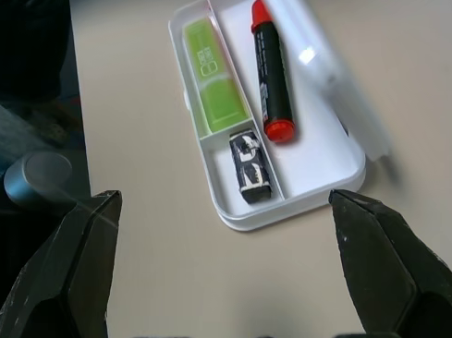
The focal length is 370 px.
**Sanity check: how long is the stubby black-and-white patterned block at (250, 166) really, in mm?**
45 millimeters

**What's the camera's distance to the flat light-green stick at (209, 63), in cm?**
26 centimeters

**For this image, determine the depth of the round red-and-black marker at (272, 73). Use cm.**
23 centimeters

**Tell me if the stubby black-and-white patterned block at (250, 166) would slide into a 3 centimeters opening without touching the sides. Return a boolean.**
true

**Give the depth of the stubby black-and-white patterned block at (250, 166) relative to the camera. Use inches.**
8 inches

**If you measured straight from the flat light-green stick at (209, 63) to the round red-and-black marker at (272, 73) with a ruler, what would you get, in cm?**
5 centimeters

